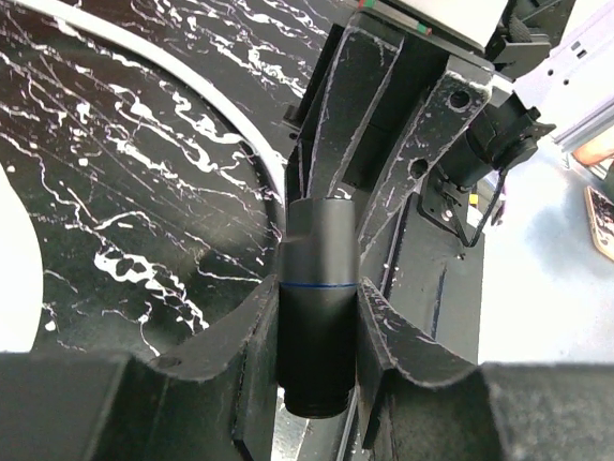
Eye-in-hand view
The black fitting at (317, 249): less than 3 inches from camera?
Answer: no
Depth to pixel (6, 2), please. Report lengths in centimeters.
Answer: The camera is 38.5 centimeters from pixel (6, 2).
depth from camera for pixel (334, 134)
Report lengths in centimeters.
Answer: Close to 17.6 centimeters.
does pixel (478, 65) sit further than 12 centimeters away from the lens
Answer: yes
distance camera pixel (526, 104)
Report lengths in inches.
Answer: That's 17.1 inches.
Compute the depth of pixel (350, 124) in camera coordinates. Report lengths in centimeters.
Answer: Roughly 17.4 centimeters.
